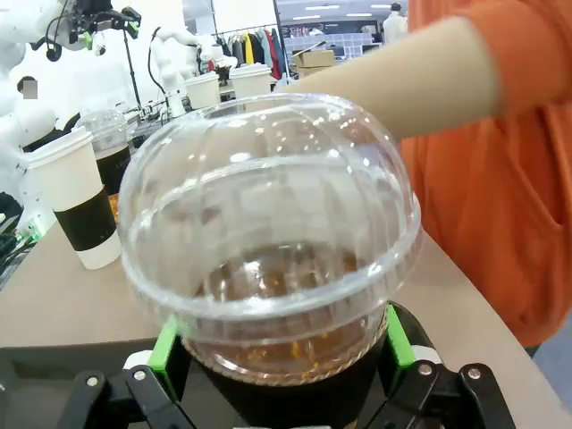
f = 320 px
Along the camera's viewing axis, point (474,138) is 28.0 cm out.
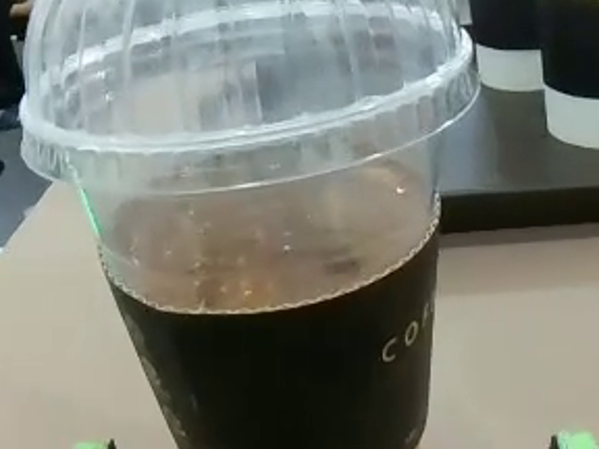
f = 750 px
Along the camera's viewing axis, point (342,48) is 11.9 cm out.
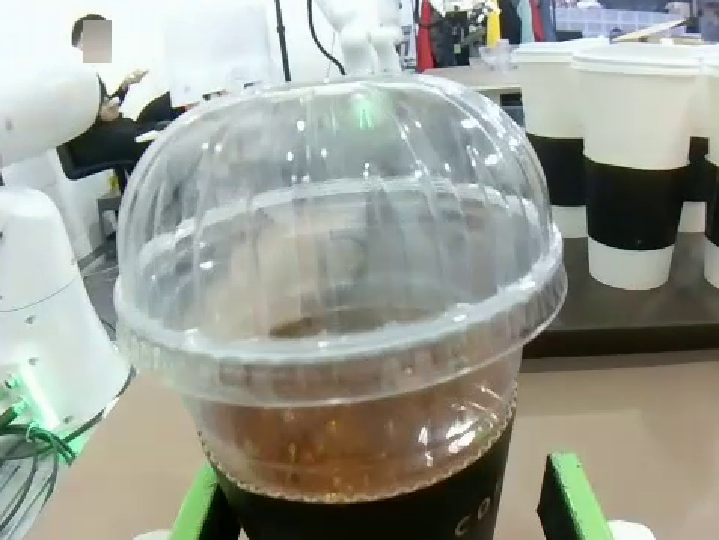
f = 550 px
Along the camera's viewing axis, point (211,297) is 7.8 cm out.
